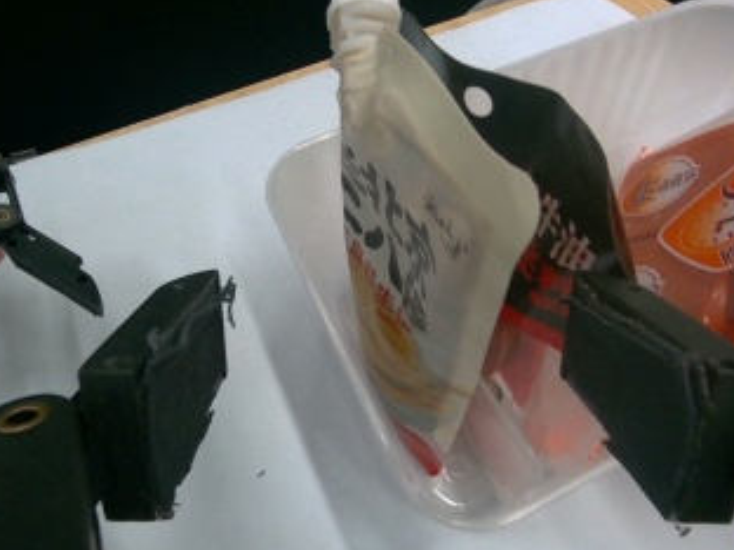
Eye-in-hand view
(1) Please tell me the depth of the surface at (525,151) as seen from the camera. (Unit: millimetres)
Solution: 120
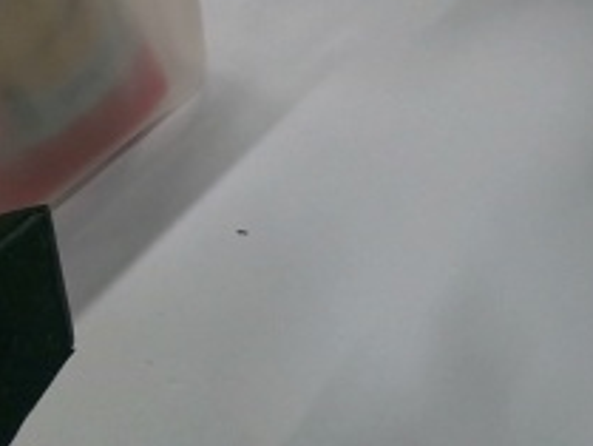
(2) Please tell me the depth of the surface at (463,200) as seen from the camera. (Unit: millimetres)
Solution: 192
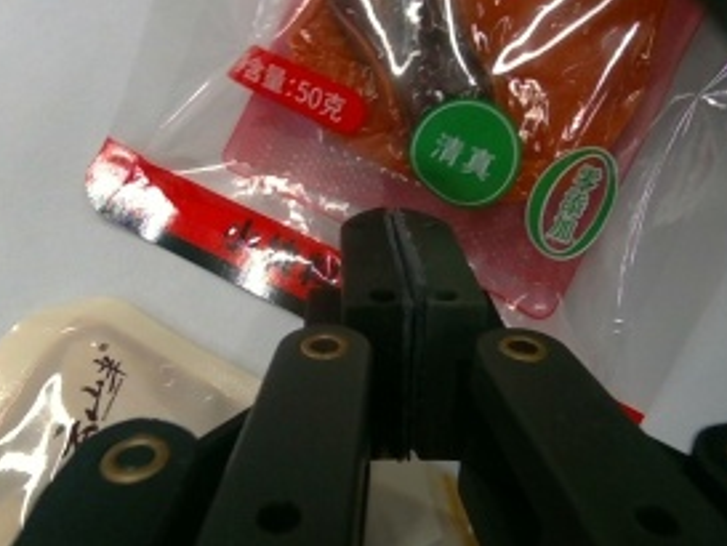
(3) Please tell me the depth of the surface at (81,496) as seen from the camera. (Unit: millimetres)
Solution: 54
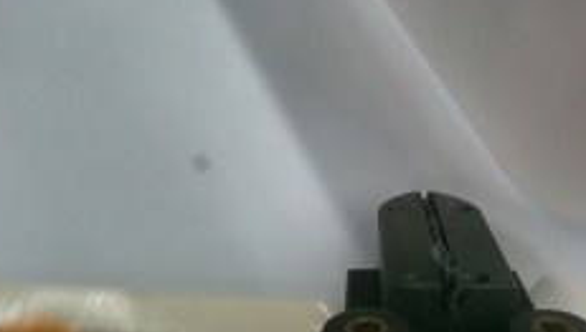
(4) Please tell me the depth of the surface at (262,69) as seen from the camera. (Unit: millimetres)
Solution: 138
